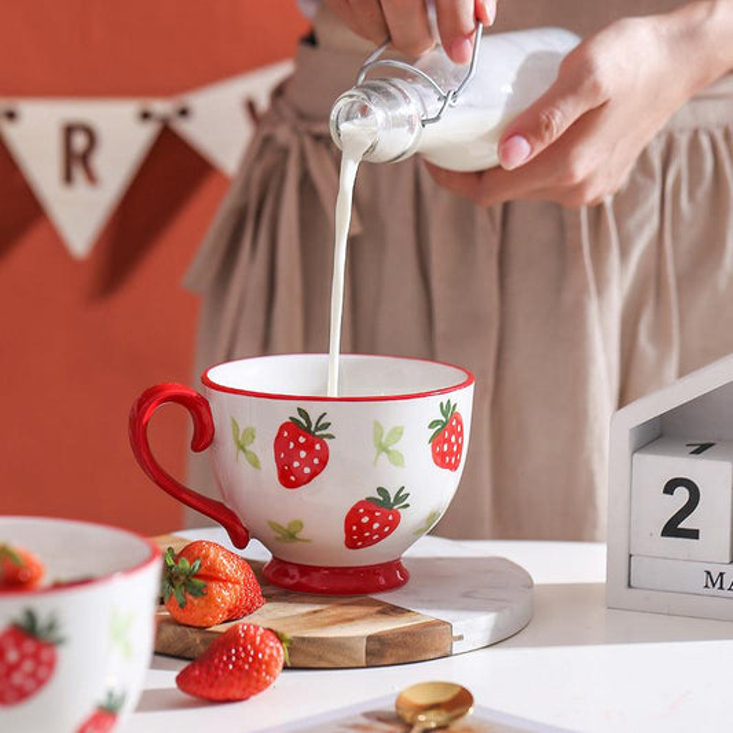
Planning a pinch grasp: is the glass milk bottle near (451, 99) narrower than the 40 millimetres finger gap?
No
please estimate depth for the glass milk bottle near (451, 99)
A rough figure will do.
About 39 inches
